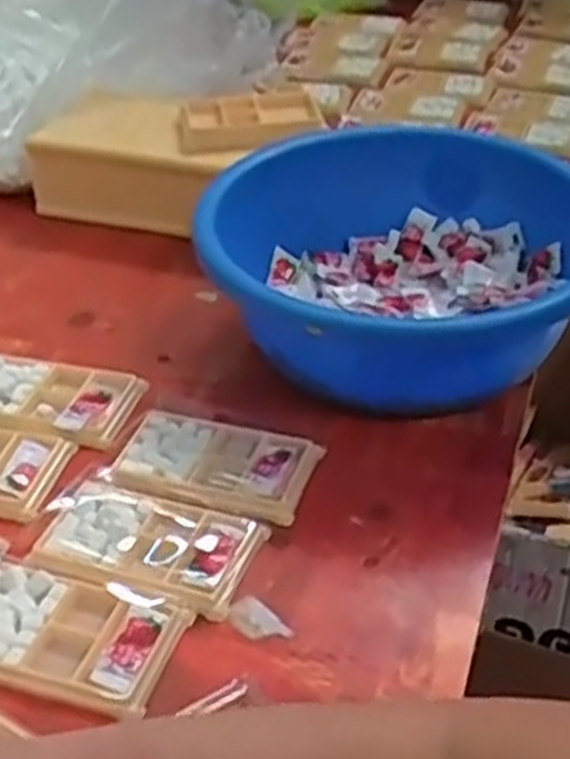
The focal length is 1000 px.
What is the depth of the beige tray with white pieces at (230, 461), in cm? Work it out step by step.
Endpoints: (127, 442), (306, 486)
Real span: about 12.9 cm
Span in the image = sqrt((306 - 127)^2 + (486 - 442)^2) = 184 px
Depth = focal length * real span / span in the image = 1000 * 12.9 / 184 = 70.1 cm
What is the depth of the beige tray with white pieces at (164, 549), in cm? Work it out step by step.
Endpoints: (49, 506), (247, 568)
Real span: about 13.2 cm
Span in the image = sqrt((247 - 49)^2 + (568 - 506)^2) = 207 px
Depth = focal length * real span / span in the image = 1000 * 13.2 / 207 = 63.8 cm
